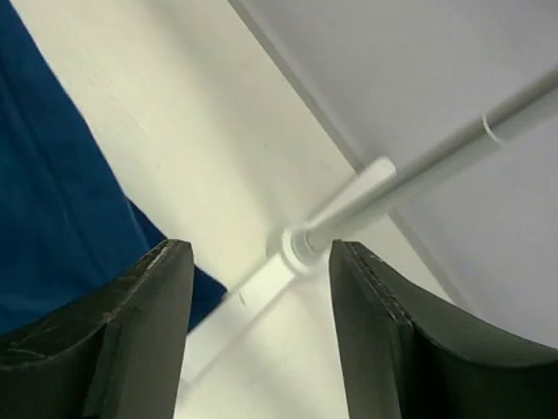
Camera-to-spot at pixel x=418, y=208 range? 64.4 centimeters.
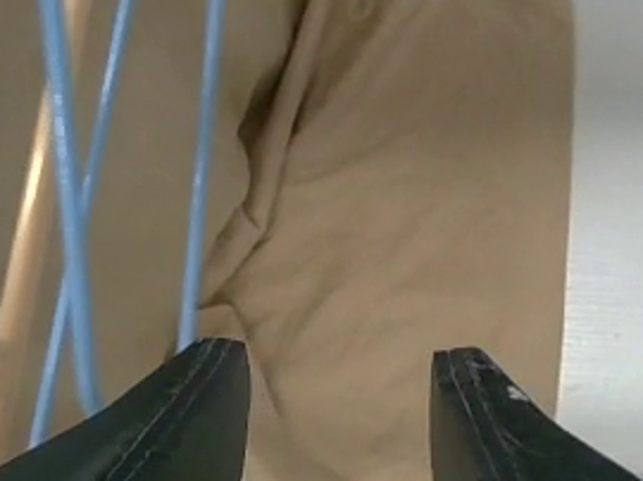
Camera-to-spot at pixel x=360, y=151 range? 57.6 centimeters.
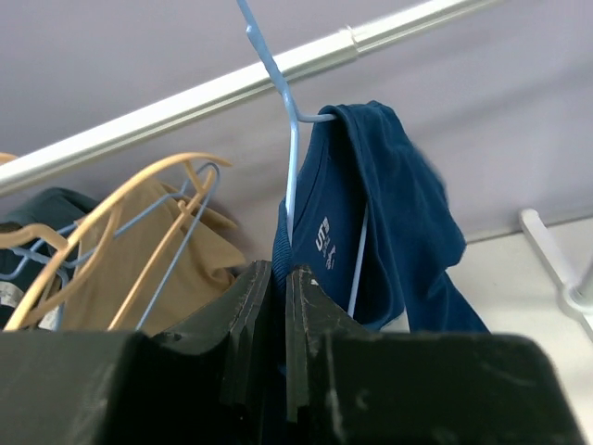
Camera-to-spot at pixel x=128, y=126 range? 23.8 centimeters.
